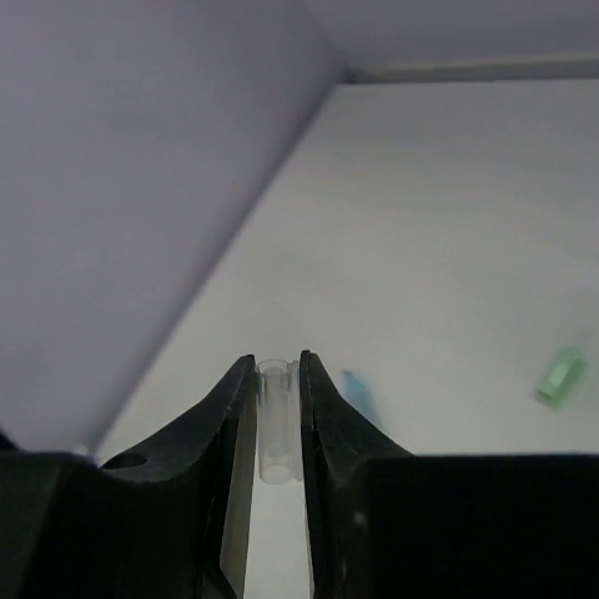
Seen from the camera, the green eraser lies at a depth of 13.6 in.
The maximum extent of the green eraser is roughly 1.7 in.
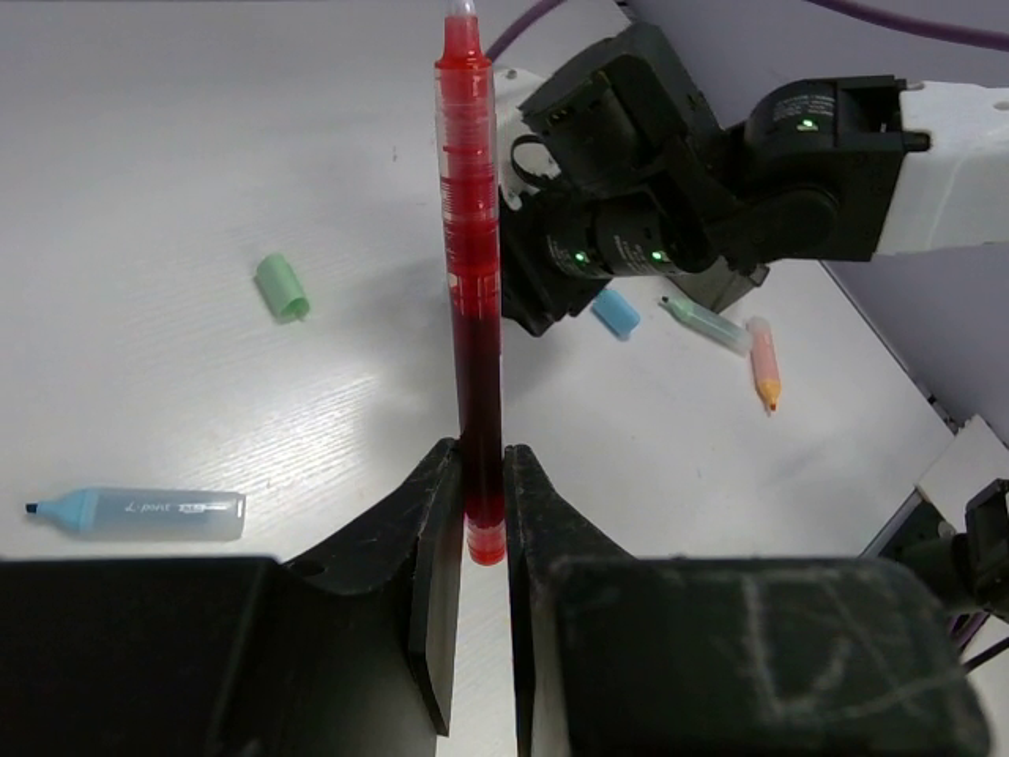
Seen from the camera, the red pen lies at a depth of 3.5 in.
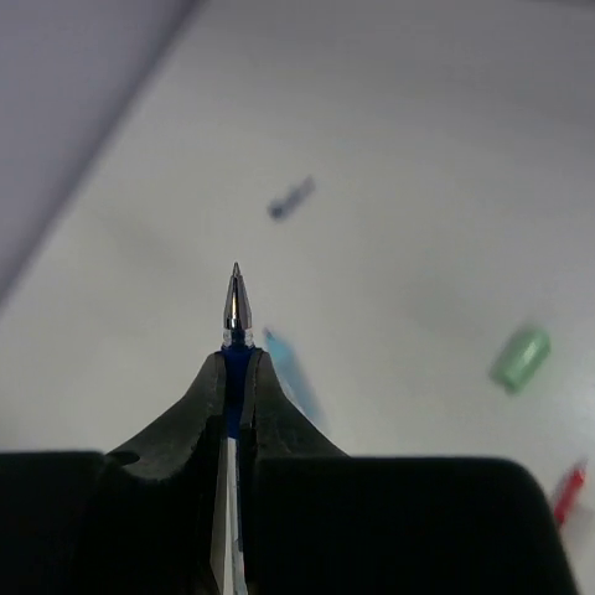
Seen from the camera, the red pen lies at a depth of 11.6 in.
